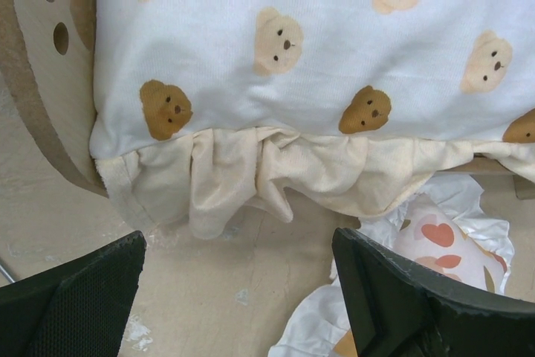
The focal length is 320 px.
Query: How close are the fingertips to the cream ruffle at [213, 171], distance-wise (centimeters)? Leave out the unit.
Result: 8.4
